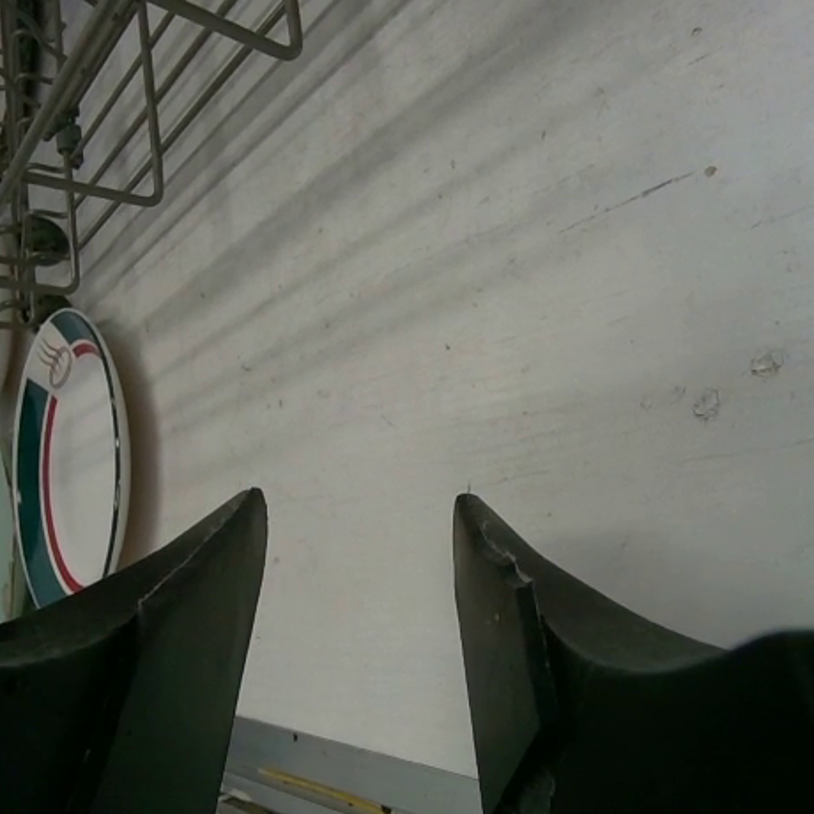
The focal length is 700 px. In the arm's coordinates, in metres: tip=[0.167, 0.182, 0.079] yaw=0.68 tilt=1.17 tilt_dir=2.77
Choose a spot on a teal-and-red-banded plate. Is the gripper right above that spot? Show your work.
Teal-and-red-banded plate: pixel (71, 437)
Going straight down, the gripper lands at: (547, 502)
Gap right in the image ≈ -0.377 m
Gap up in the image ≈ 0.024 m
Image right, in the arm's axes = (cos(yaw), sin(yaw)) = (cos(0.68), sin(0.68)) = (0.778, 0.629)
Image up, in the arm's axes = (-sin(yaw), cos(yaw)) = (-0.629, 0.778)
Move = gap right × image right + gap up × image up = -0.377 × (0.778, 0.629) + 0.024 × (-0.629, 0.778) = (-0.308, -0.218) m
New position = tip + move = (0.167, 0.182) + (-0.308, -0.218) = (-0.141, -0.036) m
Length of the move = √((-0.308)² + (-0.218)²) = 0.377 m
Lined up (within 0.02 m)? 0.377 ≥ 0.02, so no
